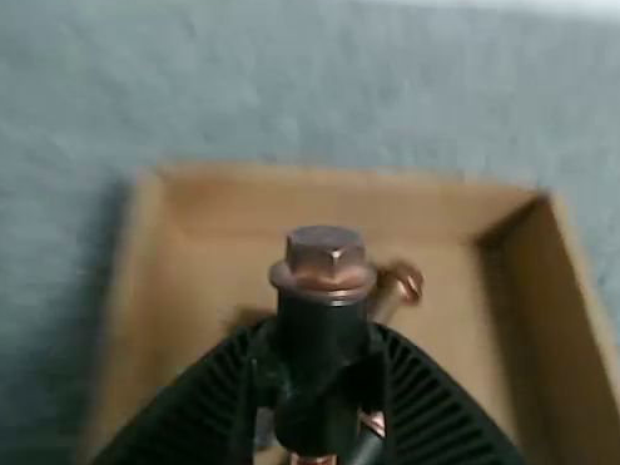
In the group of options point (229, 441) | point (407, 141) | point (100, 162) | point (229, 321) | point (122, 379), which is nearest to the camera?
point (229, 441)

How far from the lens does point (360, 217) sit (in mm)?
227

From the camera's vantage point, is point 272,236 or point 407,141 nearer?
point 272,236

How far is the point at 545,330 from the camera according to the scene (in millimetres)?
216

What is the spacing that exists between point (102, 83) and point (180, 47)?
0.155 feet

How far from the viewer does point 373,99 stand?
30.1 cm

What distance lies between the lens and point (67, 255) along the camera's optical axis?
22.0 centimetres

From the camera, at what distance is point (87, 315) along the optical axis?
0.682ft

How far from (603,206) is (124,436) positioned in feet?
0.874

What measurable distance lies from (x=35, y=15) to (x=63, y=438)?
8.48 inches

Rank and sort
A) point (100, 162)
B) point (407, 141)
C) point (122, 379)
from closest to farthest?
point (122, 379), point (100, 162), point (407, 141)

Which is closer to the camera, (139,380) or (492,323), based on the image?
(139,380)

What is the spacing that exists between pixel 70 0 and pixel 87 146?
105mm

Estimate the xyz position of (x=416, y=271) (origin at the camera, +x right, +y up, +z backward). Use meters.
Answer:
(0.043, -0.016, -0.225)

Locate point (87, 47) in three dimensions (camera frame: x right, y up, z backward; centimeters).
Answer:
(-11.0, 9.2, -28.8)

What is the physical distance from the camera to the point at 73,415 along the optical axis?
0.188m

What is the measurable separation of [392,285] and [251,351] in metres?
0.116

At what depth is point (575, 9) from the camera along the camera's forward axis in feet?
1.293

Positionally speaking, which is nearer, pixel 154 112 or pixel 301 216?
pixel 301 216

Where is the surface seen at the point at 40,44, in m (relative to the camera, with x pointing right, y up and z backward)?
(-0.130, 0.091, -0.284)

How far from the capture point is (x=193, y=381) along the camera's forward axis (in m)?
0.105

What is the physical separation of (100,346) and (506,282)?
0.163 m

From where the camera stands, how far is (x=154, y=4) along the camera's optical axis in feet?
1.037
